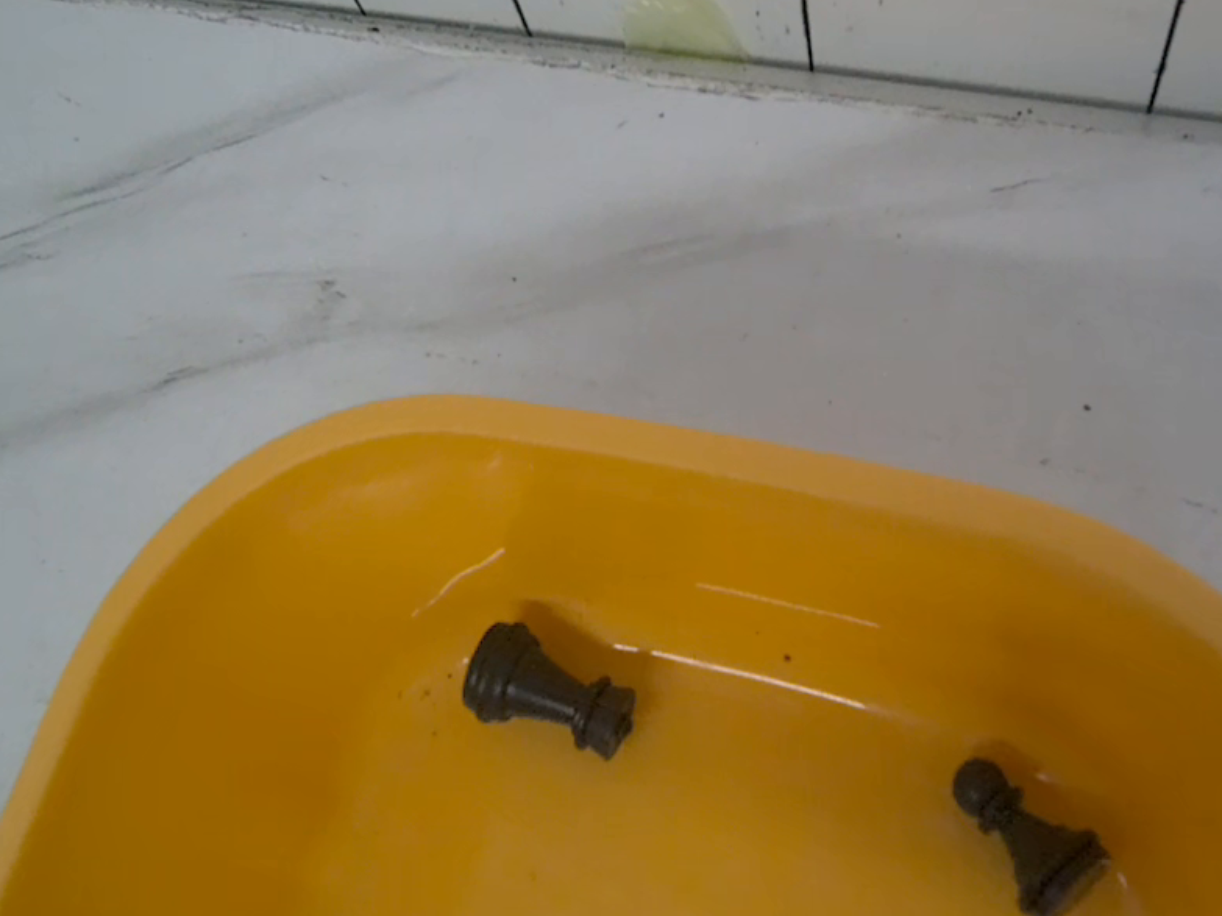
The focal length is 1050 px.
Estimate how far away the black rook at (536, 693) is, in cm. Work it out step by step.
Physical span ≈ 2.9 cm
Edges: (473, 655), (621, 744)
Span in pixels = √((621 - 473)² + (744 - 655)²) = 173 px
Depth = focal length × physical span / span in pixels = 1050 × 2.9 / 173 = 17.6 cm
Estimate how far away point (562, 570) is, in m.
0.174
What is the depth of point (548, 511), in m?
0.157
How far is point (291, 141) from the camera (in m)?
0.261
